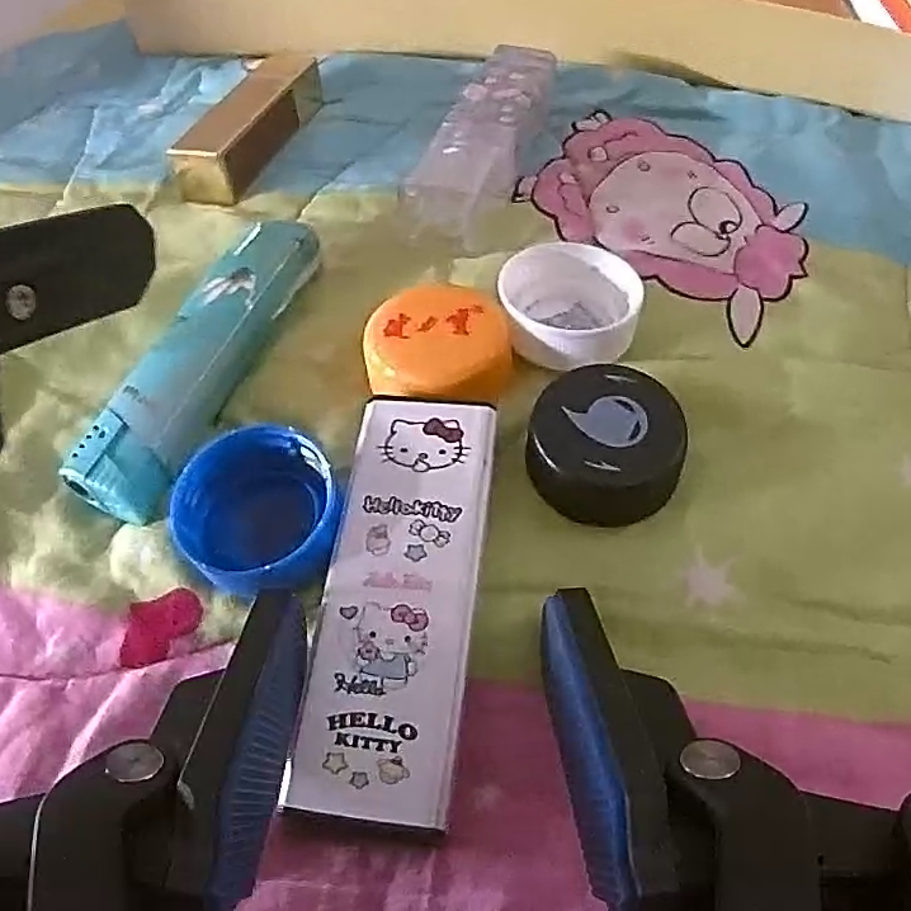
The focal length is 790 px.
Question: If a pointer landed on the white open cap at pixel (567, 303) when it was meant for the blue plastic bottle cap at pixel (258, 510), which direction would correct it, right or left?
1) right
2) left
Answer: 2

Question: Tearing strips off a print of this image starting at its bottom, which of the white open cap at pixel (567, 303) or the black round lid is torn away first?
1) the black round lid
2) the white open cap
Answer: 1

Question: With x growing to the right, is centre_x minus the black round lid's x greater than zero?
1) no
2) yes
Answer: 1

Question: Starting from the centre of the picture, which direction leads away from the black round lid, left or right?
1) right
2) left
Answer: 2

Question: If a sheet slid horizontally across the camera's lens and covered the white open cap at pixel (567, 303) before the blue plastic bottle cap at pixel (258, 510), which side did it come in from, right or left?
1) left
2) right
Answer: 2

